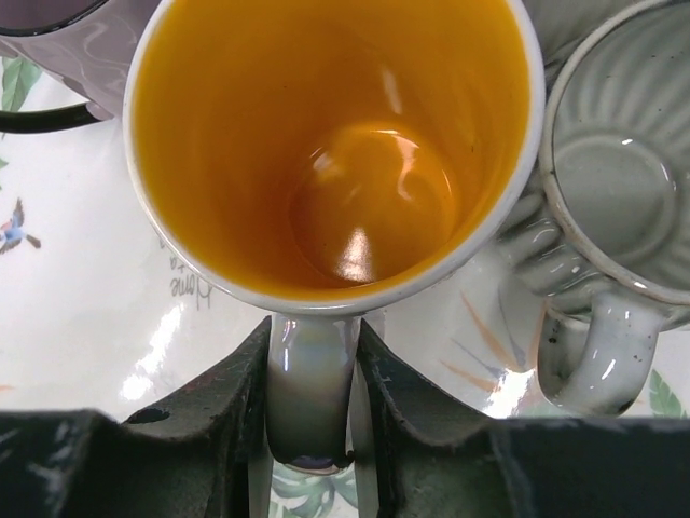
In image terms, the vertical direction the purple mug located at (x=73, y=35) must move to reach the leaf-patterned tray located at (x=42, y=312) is down.
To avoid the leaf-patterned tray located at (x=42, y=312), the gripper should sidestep right.
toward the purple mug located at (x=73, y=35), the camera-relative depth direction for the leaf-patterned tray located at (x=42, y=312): closer
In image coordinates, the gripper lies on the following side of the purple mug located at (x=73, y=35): right.
